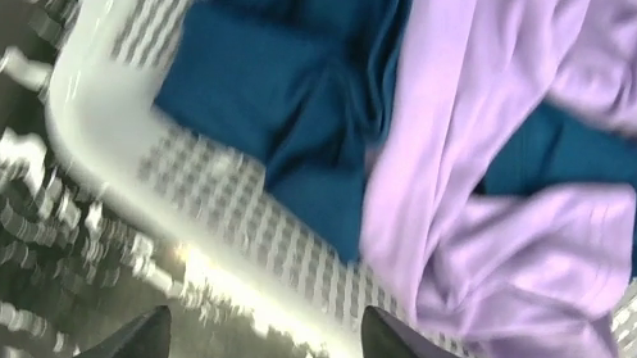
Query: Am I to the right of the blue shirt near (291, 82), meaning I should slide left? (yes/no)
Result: no
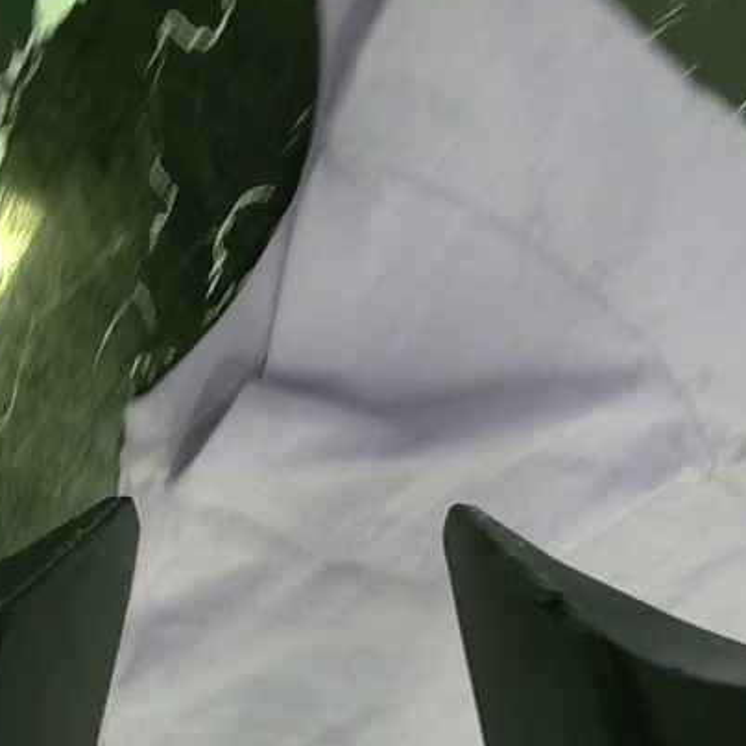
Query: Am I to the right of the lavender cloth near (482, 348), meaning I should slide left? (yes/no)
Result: no
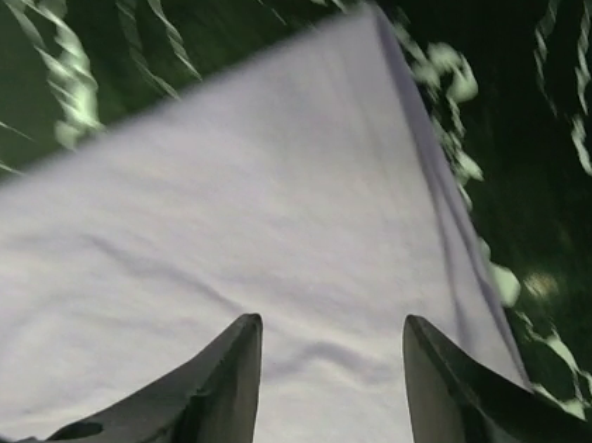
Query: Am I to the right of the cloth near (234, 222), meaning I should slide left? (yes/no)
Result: yes
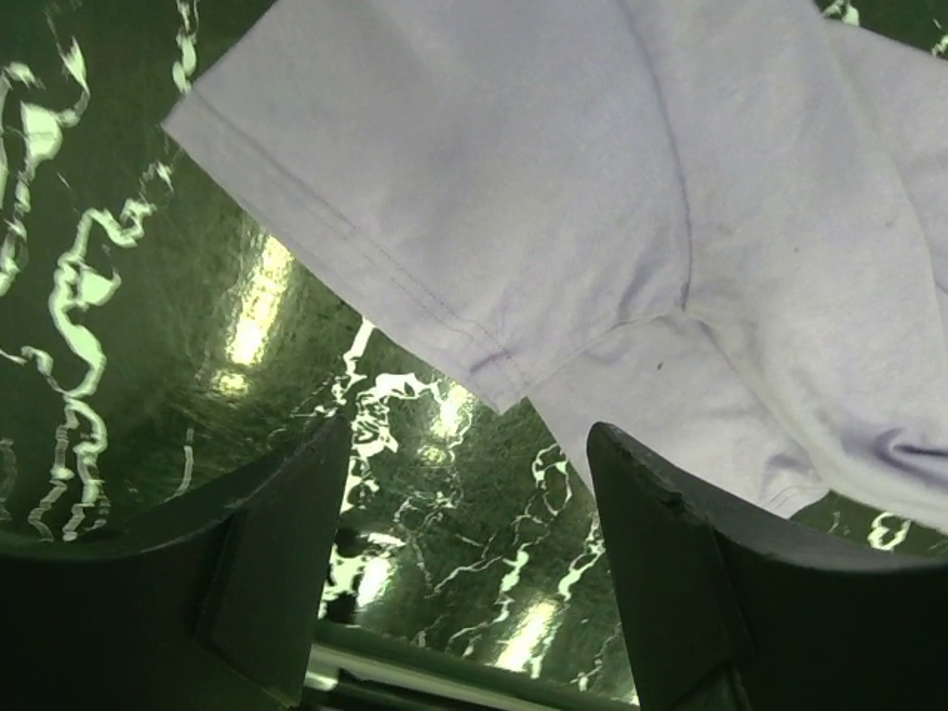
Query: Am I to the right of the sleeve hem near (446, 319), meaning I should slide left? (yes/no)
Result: yes
